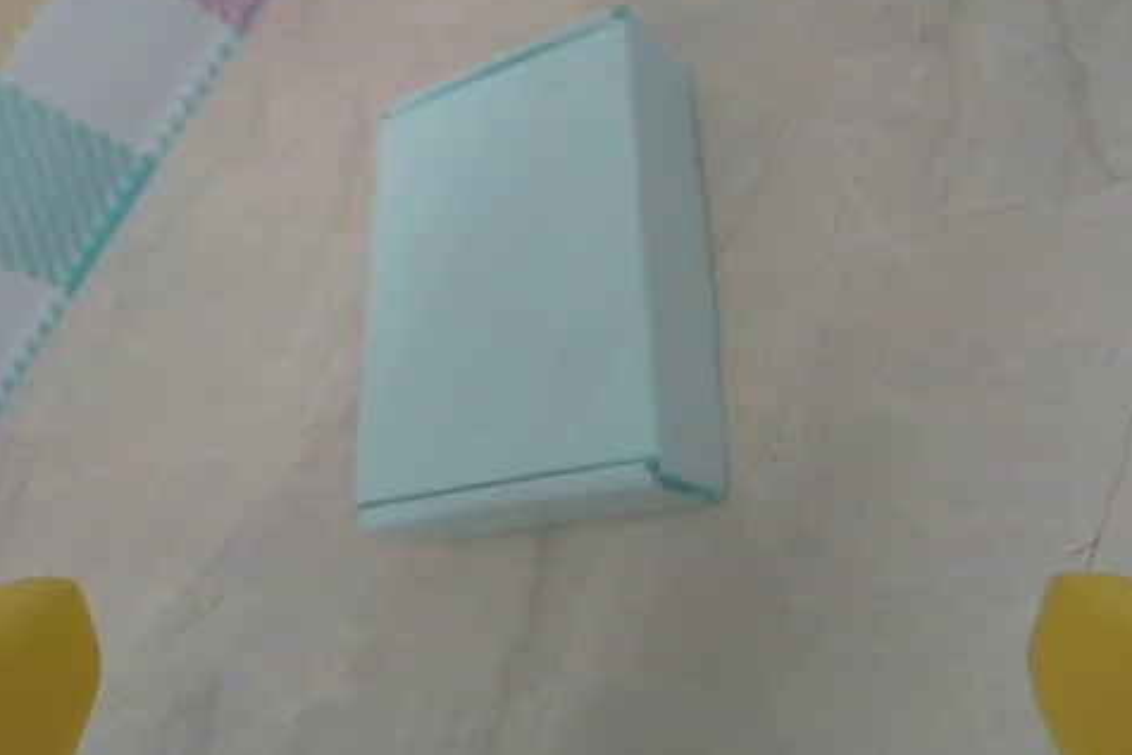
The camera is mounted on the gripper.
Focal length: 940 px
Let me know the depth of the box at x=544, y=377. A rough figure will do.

Depth: 265 mm.

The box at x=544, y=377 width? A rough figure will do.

Something like 112 mm.

